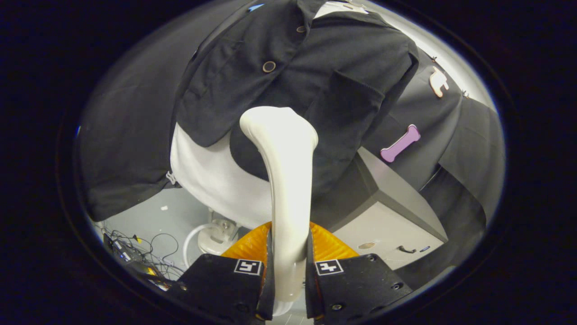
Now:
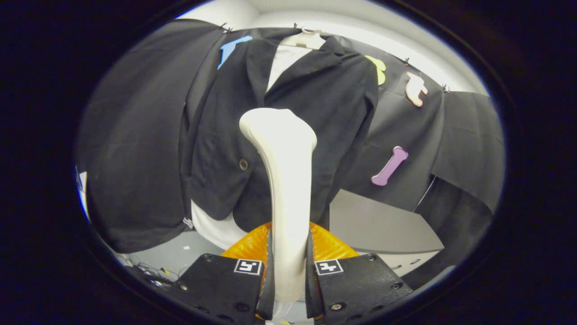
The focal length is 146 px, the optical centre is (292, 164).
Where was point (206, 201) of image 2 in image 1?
[195, 118]
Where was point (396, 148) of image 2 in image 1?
[411, 125]
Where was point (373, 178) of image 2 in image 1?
[383, 150]
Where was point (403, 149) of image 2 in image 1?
[417, 130]
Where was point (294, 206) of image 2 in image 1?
moved
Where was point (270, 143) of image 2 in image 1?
moved
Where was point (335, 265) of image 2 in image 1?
on the gripper
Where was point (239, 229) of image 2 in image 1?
[231, 163]
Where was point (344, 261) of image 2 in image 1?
on the gripper
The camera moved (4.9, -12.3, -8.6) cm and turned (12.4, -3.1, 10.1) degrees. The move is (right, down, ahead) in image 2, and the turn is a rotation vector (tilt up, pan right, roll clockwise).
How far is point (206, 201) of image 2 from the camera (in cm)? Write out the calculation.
Same point in image 1: (195, 118)
Lens distortion: too large to triangulate
Depth by eye: about 30.7 cm
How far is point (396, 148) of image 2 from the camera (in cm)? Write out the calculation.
Same point in image 1: (411, 125)
Lens distortion: too large to triangulate
Depth by eye: about 67.2 cm
